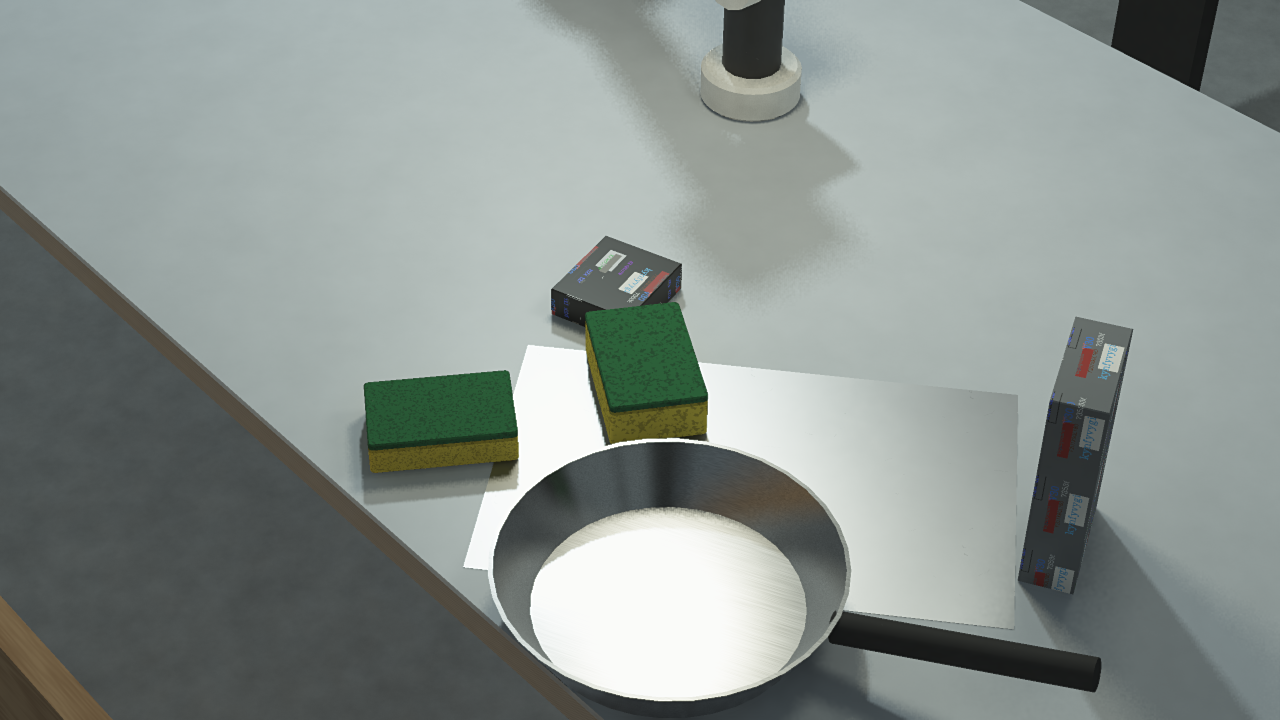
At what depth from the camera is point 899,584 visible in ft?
4.745

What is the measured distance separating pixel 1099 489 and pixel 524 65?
726 millimetres

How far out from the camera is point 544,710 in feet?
8.353

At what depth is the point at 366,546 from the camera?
275.3 centimetres

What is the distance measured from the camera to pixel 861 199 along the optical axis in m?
1.786

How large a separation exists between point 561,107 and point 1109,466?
24.37 inches

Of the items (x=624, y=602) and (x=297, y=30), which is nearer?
(x=624, y=602)

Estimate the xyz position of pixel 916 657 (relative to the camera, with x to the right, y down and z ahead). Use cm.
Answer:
(17.5, 18.9, 134.2)

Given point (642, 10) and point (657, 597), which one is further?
point (642, 10)

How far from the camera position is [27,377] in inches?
118.18

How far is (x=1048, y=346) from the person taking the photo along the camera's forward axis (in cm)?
164.1

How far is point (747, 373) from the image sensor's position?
1.613 m

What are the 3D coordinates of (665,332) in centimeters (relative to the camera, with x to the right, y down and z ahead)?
(1.9, -2.1, 158.9)

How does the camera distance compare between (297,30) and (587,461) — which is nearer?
(587,461)

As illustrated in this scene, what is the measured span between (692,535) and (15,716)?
47.2cm

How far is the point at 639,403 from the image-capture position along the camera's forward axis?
5.012 ft

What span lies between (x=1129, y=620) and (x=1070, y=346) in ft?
0.638
